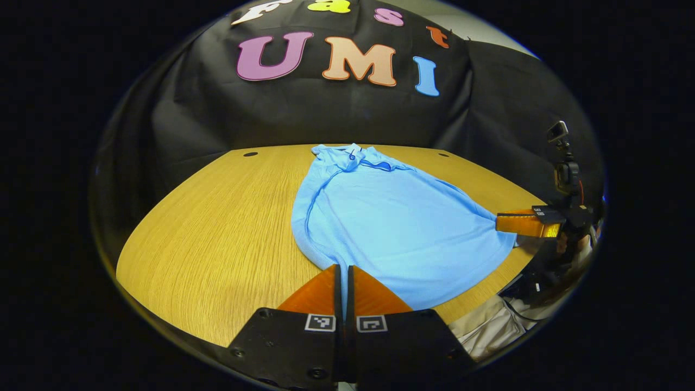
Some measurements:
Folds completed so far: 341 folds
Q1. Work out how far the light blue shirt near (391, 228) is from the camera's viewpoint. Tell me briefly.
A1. The light blue shirt near (391, 228) sits about 22 centimeters away.

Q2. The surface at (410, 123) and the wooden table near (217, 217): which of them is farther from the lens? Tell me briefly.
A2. The surface at (410, 123) is further.

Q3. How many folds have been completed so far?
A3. 341 folds

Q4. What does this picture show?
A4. A fisheye view shows grippers with orange fingers holding a light blue garment on a wooden table, with colourful letters on a black cloth behind.

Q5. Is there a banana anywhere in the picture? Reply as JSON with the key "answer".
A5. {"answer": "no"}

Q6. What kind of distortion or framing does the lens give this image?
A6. It has a rounded fisheye look with black areas around the edges.

